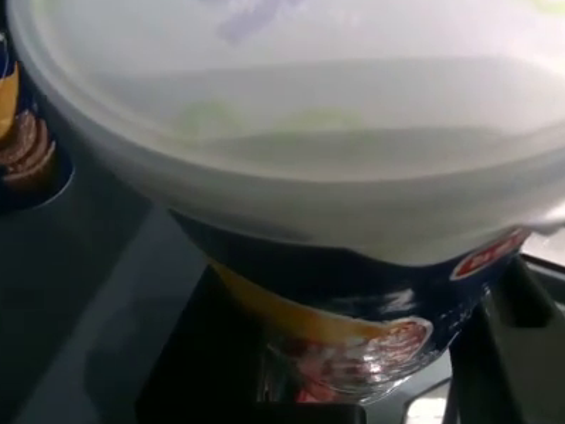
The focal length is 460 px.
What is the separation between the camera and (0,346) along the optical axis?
10.94 inches

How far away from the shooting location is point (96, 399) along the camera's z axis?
10.17 inches

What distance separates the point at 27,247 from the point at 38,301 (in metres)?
0.041

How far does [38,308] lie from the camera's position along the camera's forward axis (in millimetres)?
290

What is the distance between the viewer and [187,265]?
0.993 ft

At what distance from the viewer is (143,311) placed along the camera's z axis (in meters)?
0.286

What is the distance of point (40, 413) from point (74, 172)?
165 millimetres

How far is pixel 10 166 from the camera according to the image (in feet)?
1.002

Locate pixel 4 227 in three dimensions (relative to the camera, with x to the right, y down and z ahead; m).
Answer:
(-0.183, 0.010, 0.324)

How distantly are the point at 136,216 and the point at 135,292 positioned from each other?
0.058 meters

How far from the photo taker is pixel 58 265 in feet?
1.004

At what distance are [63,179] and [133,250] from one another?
3.09 inches

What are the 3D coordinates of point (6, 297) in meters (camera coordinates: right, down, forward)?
(-0.166, 0.051, 0.295)

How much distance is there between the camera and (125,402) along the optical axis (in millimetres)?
257

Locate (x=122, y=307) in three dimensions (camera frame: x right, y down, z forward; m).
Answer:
(-0.095, 0.057, 0.288)

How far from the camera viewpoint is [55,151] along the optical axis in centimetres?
32.7
